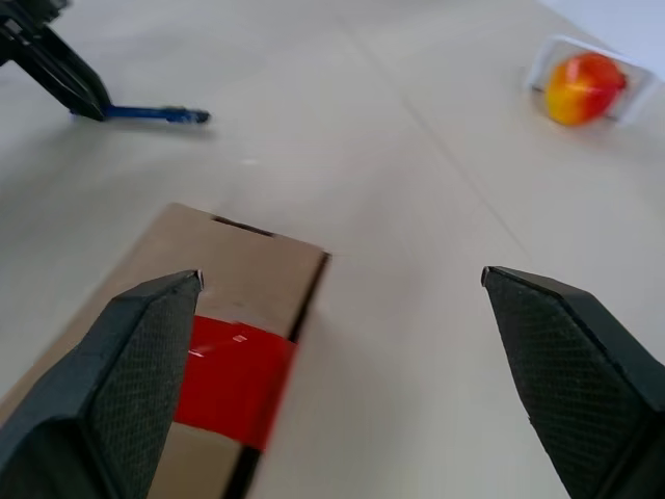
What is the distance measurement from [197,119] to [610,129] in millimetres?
434

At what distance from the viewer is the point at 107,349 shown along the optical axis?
6.3 centimetres

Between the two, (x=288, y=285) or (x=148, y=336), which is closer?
(x=148, y=336)

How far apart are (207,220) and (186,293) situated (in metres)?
0.125

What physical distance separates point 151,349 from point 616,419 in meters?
0.076

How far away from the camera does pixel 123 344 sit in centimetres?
6.5

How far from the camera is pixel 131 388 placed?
2.58 inches

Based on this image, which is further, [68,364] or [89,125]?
[89,125]

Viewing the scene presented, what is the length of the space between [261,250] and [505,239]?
206 mm

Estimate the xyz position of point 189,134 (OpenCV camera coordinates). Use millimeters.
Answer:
(-120, -100, 359)

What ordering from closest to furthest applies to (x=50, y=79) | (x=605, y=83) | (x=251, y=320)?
1. (x=251, y=320)
2. (x=50, y=79)
3. (x=605, y=83)

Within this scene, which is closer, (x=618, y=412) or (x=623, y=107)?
(x=618, y=412)

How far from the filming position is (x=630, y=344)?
0.064m

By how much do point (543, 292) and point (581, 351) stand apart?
14 millimetres

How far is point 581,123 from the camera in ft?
1.421

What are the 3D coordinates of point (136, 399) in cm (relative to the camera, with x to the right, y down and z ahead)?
(-3.1, 2.5, 6.7)

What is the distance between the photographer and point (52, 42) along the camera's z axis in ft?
0.980

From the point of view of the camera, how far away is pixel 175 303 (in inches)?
3.42

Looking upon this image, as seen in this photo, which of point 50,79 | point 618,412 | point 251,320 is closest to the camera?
point 618,412

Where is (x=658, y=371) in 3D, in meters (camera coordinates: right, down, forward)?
(0.049, 0.018, 0.060)

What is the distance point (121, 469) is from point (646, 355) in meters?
0.083

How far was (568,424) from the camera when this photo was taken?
7.0 cm

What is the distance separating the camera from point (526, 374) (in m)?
0.083
